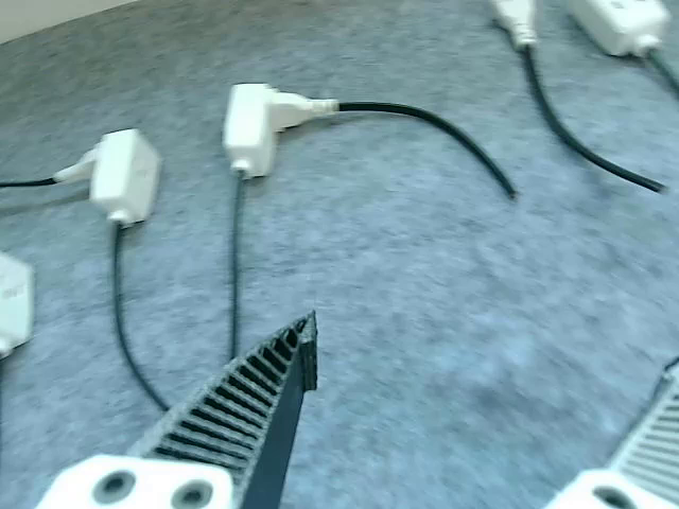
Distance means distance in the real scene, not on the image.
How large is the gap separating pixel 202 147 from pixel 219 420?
9.34 inches

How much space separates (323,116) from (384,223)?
0.088 meters

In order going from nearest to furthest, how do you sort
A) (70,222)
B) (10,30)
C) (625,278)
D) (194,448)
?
(194,448)
(625,278)
(70,222)
(10,30)

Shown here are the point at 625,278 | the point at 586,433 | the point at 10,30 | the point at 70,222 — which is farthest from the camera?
the point at 10,30

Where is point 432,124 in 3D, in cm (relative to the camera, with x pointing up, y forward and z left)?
(7.2, 26.7, -5.2)

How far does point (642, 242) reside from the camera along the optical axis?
21.0 cm

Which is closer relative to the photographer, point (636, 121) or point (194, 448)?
point (194, 448)

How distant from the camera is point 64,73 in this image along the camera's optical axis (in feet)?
1.213

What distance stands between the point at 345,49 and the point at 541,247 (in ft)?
0.606

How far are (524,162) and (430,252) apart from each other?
6.9cm

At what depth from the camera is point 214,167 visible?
0.943 feet

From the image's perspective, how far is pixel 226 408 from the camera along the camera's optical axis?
9.4 cm

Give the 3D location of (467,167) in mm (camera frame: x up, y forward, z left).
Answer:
(45, 248, -67)

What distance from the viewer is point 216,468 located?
8.2 cm

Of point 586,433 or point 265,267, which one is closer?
point 586,433

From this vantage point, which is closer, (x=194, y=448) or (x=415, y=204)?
(x=194, y=448)

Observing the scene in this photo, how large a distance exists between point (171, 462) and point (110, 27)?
409mm

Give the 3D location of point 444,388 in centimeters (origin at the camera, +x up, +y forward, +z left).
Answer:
(-5.5, 19.8, -4.3)

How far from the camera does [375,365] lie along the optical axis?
208mm

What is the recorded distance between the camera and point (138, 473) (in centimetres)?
7.3

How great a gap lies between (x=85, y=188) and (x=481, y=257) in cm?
24.3

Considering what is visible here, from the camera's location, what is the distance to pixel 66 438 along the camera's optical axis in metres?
0.223

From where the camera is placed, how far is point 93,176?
291 mm
